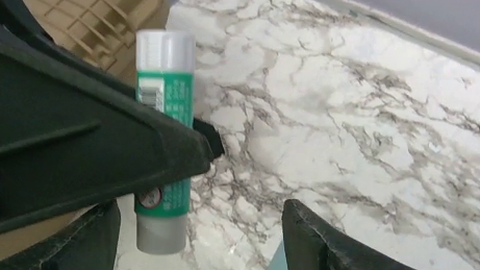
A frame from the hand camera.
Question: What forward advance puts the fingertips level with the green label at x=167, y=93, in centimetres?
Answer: ~1.6 centimetres

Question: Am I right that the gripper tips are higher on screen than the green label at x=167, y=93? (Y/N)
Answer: N

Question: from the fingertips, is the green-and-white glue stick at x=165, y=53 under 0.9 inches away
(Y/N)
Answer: N

